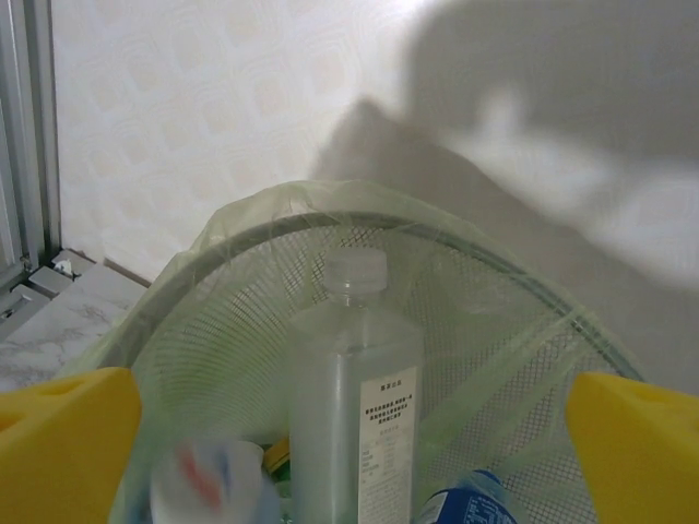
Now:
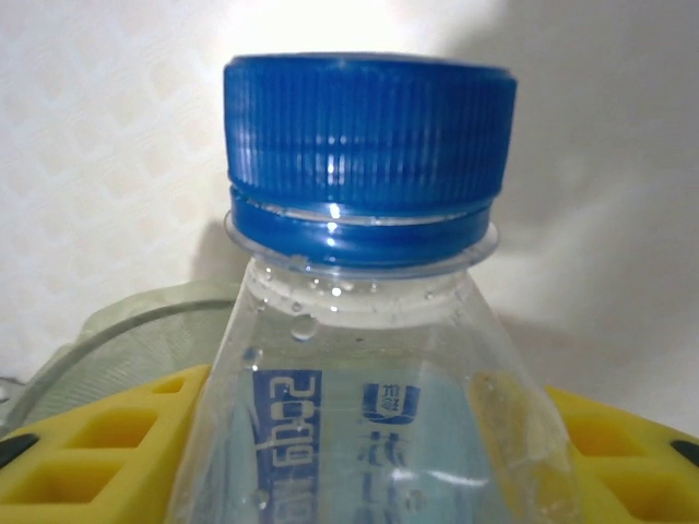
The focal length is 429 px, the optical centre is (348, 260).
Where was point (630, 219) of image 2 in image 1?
out of view
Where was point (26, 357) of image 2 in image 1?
[97, 233]
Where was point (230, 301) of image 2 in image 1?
[395, 221]
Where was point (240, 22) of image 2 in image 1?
out of view
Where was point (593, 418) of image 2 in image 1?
on the gripper
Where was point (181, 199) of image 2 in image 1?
[327, 58]
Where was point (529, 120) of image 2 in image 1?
out of view
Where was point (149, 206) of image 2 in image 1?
[278, 63]
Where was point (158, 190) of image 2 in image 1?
[297, 40]
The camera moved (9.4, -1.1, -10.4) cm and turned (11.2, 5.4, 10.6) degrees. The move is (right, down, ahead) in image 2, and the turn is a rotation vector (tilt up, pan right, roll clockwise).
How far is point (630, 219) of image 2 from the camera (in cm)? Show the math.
In image 1: out of view, so can't triangulate
Depth by eye ~ 35.2 cm
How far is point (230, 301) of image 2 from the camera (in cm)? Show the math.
In image 1: (395, 221)
Lens distortion: small
With the camera's turn undone = (395, 221) rotated by (-11.2, -5.4, -10.6) degrees = (354, 300)
Shift in x = 354 - 230 = 124 px
Pixels from centre = 354 - 348 = 6 px
Depth = (focal length * move right - pixels from centre * move ahead) / shift = (429 * 9.4 - 6 * (-10.4)) / 124 = (4032.6 - (-62.4)) / 124 = 4095 / 124 = 33.0 cm
